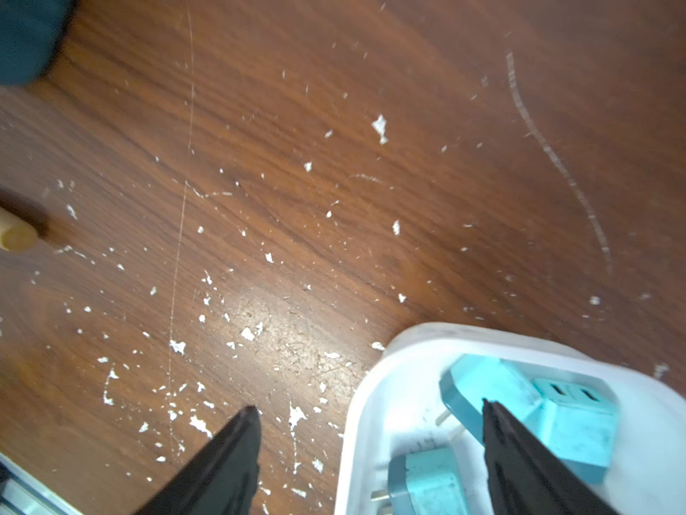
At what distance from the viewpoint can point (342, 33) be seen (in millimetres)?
187

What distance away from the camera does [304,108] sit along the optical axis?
0.197 m

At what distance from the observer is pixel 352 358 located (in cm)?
21.0

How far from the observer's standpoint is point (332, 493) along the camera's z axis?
0.223 m

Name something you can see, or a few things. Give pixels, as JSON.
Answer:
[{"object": "white box", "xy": [387, 383]}]

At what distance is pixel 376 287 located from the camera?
201mm

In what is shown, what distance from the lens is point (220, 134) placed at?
21.1 centimetres

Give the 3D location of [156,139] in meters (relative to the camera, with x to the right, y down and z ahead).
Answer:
(-0.139, -0.082, 0.222)

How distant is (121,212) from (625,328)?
1.190 feet

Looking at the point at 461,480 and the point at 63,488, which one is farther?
the point at 63,488

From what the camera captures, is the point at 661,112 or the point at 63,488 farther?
the point at 63,488

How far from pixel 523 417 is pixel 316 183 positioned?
0.185 meters

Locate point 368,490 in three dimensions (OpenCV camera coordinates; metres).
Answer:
(0.019, 0.158, 0.209)

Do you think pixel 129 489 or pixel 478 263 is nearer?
pixel 478 263

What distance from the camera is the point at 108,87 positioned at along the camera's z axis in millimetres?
225

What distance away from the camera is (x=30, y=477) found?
0.283m

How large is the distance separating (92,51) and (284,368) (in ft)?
0.868

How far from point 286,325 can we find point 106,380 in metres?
0.172
